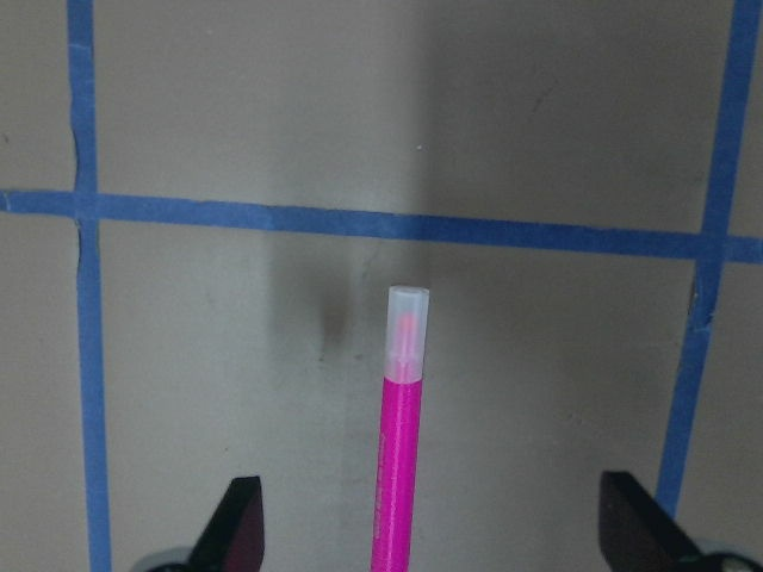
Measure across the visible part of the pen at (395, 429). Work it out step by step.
Physical span ~ 1.5 cm
Opposite edges: (380, 428), (418, 431)
Span in pixels = sqrt((418 - 380)**2 + (431 - 428)**2) = 38 px
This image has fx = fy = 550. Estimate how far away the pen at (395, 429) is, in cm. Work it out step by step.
Depth = focal length * physical span / span in pixels = 550 * 1.5 / 38 = 21.7 cm
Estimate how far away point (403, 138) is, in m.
0.205
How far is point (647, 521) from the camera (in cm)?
11.9
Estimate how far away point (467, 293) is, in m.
0.216
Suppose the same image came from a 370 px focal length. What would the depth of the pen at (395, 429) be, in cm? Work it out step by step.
Depth = focal length * physical span / span in pixels = 370 * 1.5 / 38 = 14.6 cm
